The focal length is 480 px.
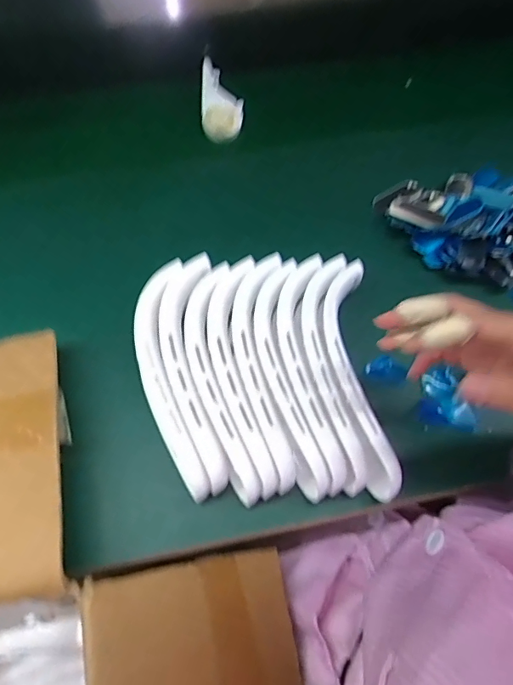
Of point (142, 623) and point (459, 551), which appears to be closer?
point (459, 551)

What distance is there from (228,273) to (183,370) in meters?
0.101

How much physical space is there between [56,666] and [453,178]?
25.53 inches

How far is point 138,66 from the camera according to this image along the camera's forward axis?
1178 mm

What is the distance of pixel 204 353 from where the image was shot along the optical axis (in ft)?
1.282

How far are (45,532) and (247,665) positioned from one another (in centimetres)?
21.1

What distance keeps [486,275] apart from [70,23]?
1128 millimetres

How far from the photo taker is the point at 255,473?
1.167 ft

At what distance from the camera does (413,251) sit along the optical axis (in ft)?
1.551

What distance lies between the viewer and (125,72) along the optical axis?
1204 millimetres

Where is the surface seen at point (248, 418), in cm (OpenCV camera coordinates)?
(-0.6, 5.9, 36.8)

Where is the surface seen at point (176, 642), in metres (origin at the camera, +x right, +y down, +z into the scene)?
(-0.063, 0.234, 0.374)

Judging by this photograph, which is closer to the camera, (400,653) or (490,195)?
(400,653)

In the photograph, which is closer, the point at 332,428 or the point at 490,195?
the point at 332,428

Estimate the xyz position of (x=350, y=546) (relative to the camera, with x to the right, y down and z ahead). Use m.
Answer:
(0.094, 0.204, 0.480)

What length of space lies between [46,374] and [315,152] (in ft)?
1.294

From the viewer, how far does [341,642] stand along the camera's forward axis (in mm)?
444

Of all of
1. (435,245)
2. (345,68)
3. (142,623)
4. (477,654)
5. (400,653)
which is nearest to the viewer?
(477,654)

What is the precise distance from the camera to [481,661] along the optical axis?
0.246 metres

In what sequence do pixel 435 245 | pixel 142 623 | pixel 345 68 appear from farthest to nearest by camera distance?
1. pixel 345 68
2. pixel 435 245
3. pixel 142 623

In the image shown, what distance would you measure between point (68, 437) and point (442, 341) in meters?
0.282

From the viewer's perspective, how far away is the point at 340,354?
39.3 centimetres

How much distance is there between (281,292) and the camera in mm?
425
